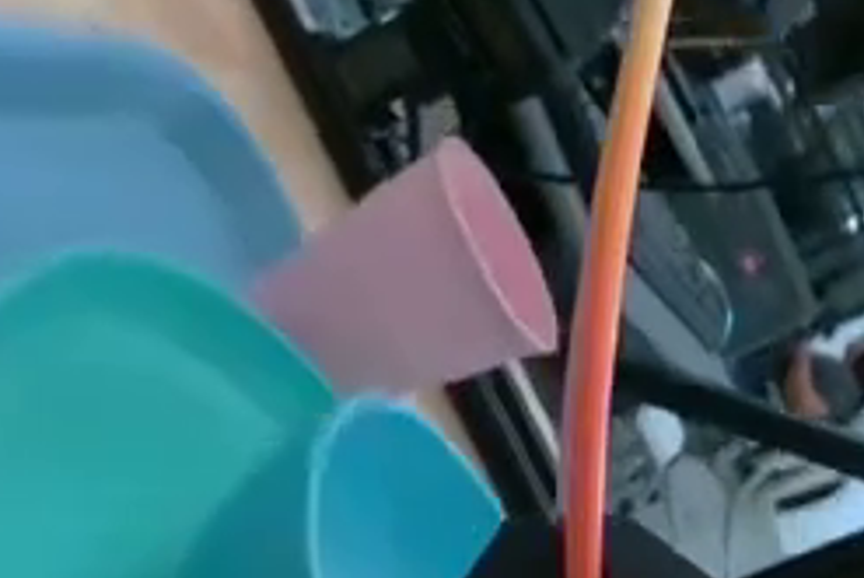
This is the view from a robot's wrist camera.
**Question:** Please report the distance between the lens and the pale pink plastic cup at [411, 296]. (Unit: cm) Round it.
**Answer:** 38

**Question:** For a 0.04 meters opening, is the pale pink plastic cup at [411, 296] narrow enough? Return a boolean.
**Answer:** False

